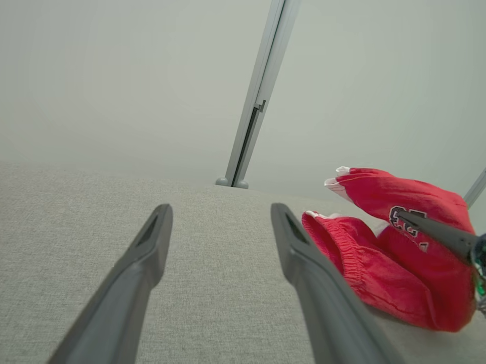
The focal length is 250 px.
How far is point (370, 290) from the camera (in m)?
0.253
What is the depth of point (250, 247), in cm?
31.2
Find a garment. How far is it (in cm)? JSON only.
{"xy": [408, 277], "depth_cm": 25.3}
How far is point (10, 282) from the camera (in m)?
0.201
